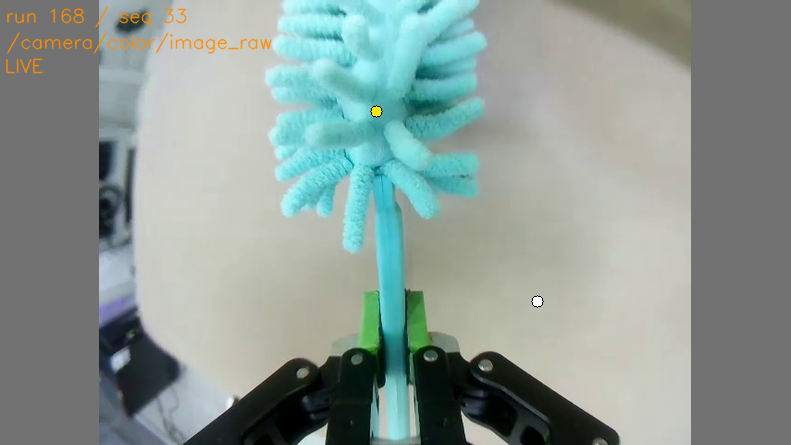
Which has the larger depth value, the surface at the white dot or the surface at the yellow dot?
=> The surface at the white dot.
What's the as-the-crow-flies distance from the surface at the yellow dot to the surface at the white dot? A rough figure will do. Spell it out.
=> Eighteen centimetres.
